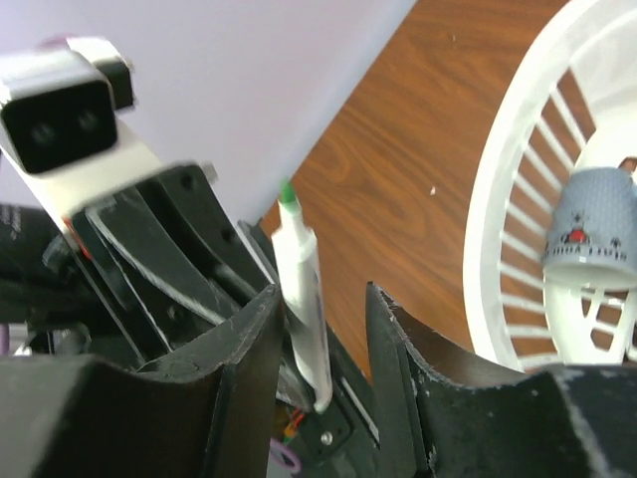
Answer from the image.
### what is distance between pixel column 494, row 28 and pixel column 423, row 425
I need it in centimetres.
52.3 centimetres

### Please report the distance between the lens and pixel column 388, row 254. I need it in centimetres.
48.4 centimetres

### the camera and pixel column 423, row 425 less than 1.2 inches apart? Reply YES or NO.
NO

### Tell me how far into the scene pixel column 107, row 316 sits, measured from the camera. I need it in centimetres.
26.1 centimetres

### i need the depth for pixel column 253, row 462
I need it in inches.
3.6 inches

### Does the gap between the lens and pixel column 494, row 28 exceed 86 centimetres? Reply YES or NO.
NO

